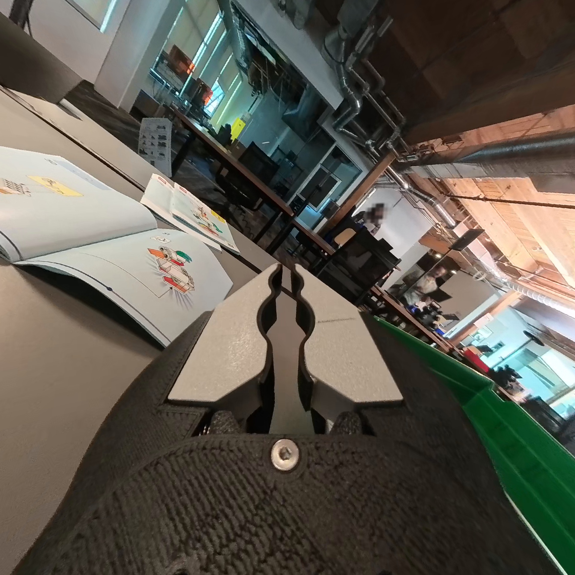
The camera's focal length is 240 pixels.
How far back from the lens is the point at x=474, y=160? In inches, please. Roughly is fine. 120 inches.
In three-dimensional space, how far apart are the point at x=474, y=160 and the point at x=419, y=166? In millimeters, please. 1220 millimeters.
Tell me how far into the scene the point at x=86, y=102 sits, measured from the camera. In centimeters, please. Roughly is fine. 303 centimeters.
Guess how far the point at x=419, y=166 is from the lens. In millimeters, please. 4169 millimeters.
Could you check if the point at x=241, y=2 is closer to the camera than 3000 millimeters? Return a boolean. False
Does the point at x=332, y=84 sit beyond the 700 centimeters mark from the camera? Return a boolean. False
